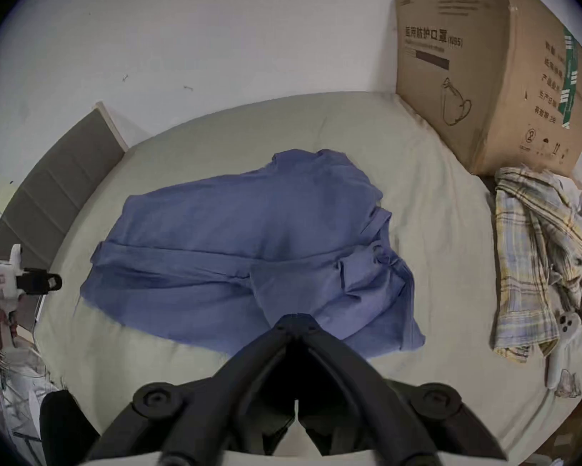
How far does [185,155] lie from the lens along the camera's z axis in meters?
0.57

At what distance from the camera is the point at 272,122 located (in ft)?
1.92

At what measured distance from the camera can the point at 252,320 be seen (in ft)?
0.77

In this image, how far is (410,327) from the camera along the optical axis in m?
0.19

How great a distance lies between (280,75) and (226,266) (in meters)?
0.81

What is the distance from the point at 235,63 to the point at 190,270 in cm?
84.4

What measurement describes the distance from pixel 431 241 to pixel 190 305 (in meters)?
0.37

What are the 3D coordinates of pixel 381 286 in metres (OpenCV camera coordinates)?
(0.106, 0.063, 0.217)

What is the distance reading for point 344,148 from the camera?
0.42 metres

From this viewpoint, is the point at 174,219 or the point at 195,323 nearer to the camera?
the point at 195,323

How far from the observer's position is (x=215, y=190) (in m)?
0.41

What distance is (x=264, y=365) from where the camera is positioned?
65 millimetres

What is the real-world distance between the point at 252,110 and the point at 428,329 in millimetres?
849

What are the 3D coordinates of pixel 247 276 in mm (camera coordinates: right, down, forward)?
(-61, 61, 274)

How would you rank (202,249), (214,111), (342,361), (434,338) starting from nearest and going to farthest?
1. (342,361)
2. (434,338)
3. (202,249)
4. (214,111)

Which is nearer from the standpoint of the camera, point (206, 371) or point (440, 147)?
point (206, 371)

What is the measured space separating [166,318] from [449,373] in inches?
15.44

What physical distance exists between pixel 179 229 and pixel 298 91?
0.75m

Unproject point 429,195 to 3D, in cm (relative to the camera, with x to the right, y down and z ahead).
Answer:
(24.9, -6.8, 30.8)

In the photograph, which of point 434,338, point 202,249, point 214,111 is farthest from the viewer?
point 214,111

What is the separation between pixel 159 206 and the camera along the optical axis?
1.406 feet

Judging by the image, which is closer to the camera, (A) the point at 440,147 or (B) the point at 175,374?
(B) the point at 175,374

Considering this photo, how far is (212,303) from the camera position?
0.854 feet
